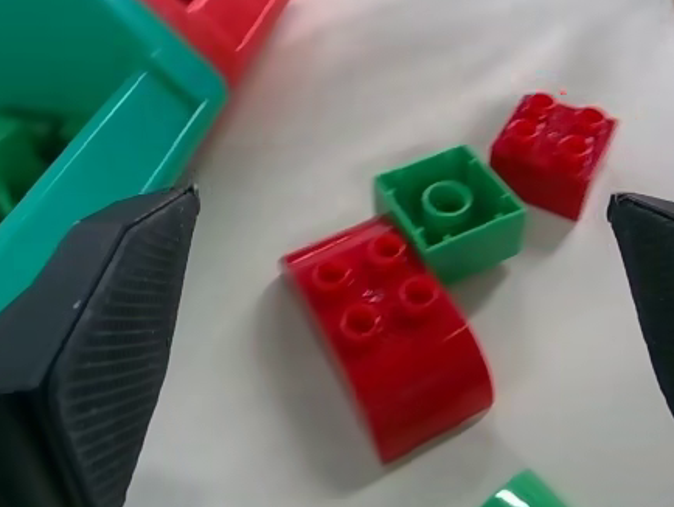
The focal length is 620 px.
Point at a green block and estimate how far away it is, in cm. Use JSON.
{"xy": [449, 204], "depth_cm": 17.8}
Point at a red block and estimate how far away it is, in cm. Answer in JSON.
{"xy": [404, 349], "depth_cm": 14.0}
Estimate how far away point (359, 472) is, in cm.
13.6
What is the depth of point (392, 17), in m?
0.28
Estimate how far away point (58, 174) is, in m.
0.15
